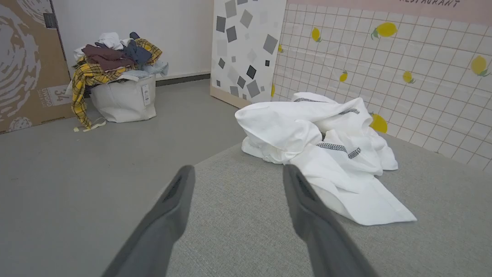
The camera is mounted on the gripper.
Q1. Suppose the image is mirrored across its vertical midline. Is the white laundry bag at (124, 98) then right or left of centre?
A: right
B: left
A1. A

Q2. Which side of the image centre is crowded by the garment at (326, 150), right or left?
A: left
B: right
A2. B

